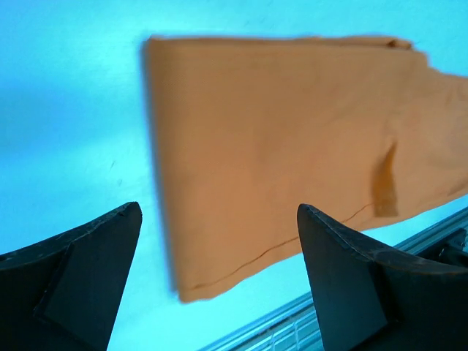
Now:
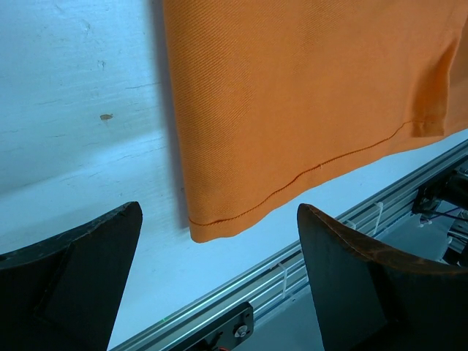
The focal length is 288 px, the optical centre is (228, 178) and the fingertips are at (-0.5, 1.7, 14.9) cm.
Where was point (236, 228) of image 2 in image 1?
[213, 293]
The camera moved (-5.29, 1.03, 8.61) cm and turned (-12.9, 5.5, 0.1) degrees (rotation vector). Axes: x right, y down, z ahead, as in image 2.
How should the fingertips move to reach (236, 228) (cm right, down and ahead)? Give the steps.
Same point in image 1: (213, 293)
Lens distortion: small
Without the rotation = (213, 293) rotated by (12.9, -5.5, -0.1) degrees = (187, 224)
Shift in x = 187 − 236 = -49 px
Pixels from centre = 187 − 228 = -41 px
Depth = (focal length × move right − pixels from centre × move ahead) ÷ shift = (288 × (-5.29) − (-41) × 8.61) ÷ (-49) = (-1523.52 − (-353.01)) ÷ (-49) = -1170.51 ÷ (-49) = 23.9 cm
Right of the camera = (x − centre x) × depth ÷ focal length = (236 − 228) × 23.9 ÷ 288 = 0.7 cm
Down from the camera = (y − centre y) × depth ÷ focal length = (228 − 178) × 23.9 ÷ 288 = 4.1 cm
Offset = (right, down, depth) − fingertips = (0.7, 4.1, 23.9) − (-0.5, 1.7, 14.9) = (1.2, 2.4, 9.0) cm
Between the fingers? no
